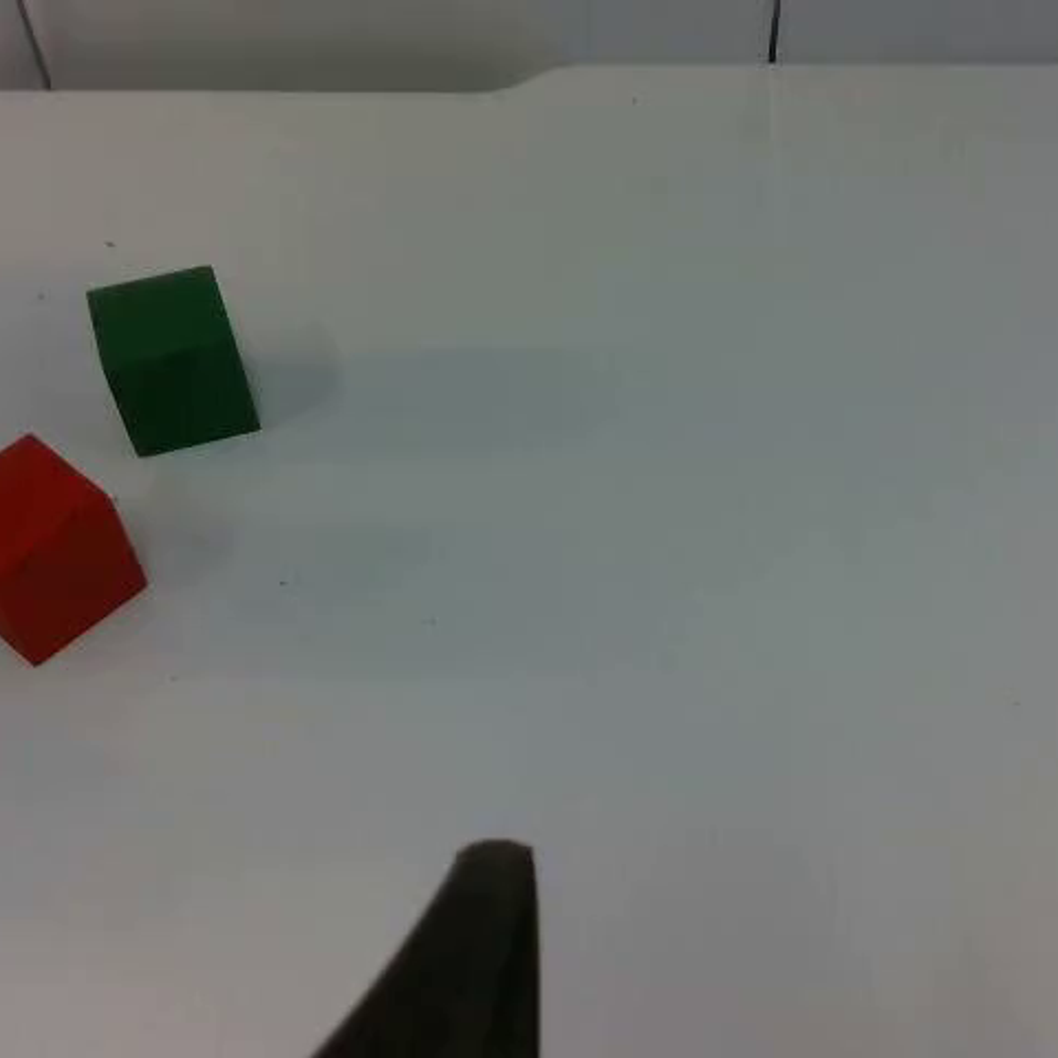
Give me the width of the green cube at (168, 353), please. Reply in plain English.
The estimated width of the green cube at (168, 353) is 48 mm.

Can you tell how far the green cube at (168, 353) is from the camera? Reply in plain English.
Looking through the camera, the green cube at (168, 353) is about 508 mm away.

For this image, determine the depth of the red cube at (27, 538). Reply in plain English.
Along the camera's viewing axis, the red cube at (27, 538) is 450 mm out.

